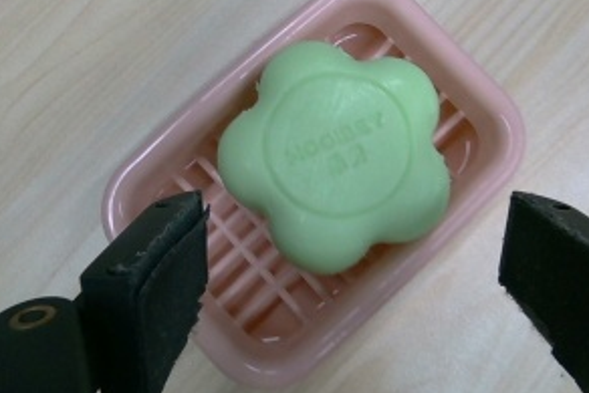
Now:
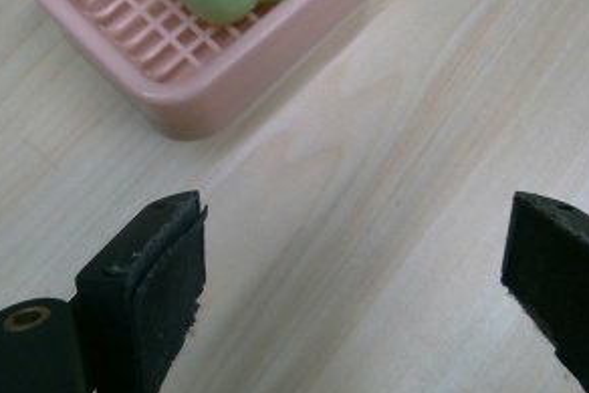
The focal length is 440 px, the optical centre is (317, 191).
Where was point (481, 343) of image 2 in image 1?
out of view
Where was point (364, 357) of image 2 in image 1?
out of view
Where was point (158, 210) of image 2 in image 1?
on the gripper
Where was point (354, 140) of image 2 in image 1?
[461, 378]
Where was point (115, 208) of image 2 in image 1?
out of view
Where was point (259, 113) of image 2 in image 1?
[354, 342]
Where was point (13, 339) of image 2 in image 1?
on the gripper
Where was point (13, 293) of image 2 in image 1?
out of view
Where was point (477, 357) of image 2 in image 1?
out of view
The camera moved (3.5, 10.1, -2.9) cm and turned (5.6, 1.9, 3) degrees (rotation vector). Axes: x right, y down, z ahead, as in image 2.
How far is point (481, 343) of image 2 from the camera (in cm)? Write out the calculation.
Match in image 1: out of view, so can't triangulate
Estimated depth ≈ 16.6 cm
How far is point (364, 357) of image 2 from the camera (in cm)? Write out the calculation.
Match in image 1: out of view, so can't triangulate
Estimated depth ≈ 16.3 cm
